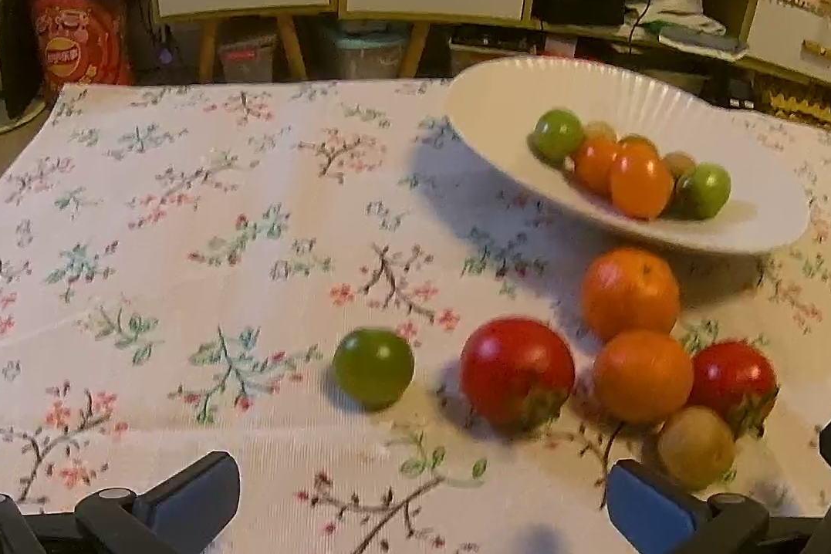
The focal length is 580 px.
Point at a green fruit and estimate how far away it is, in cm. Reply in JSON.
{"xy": [373, 366], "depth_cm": 19.3}
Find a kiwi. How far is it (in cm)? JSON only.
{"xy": [697, 446], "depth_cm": 17.9}
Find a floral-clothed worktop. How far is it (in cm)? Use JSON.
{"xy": [148, 265], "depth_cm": 24.4}
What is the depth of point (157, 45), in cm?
108.4
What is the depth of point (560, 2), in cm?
102.6
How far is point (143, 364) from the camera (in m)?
0.206
